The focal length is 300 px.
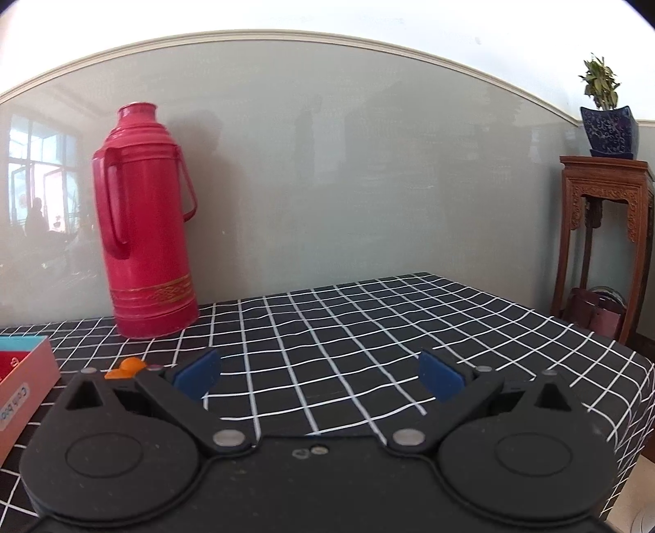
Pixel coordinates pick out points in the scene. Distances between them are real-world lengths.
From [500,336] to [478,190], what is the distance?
19.57 inches

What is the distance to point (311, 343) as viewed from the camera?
38.0cm

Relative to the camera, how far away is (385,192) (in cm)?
62.0

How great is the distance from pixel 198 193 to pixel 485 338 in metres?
0.520

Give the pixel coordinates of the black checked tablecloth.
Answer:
(369, 328)

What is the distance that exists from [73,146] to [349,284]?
0.641 metres

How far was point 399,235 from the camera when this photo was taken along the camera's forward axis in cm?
65.0

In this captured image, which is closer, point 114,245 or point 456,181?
point 114,245

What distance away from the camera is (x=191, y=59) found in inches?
17.46

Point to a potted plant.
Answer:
[606, 119]

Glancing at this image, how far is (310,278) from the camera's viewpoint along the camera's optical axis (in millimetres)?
609

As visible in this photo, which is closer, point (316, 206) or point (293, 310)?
point (293, 310)

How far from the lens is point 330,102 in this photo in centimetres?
54.4

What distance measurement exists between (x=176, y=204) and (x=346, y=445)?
1.453ft

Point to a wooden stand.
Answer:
[640, 253]

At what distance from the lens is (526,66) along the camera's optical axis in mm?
688

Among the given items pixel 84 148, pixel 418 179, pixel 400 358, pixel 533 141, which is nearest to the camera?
pixel 400 358

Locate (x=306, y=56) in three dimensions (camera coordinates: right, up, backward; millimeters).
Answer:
(-29, 455, -506)

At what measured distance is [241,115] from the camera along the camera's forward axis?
0.502 meters

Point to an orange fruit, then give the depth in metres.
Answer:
(127, 367), 0.268 metres

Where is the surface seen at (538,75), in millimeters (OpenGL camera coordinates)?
(808, 751, -711)
